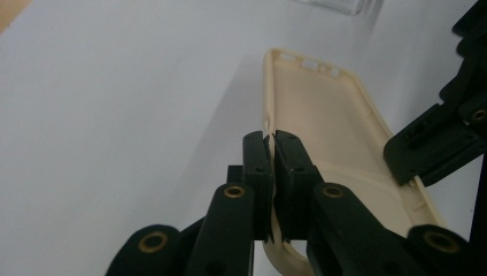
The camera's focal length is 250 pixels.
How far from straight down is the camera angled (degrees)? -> 19 degrees
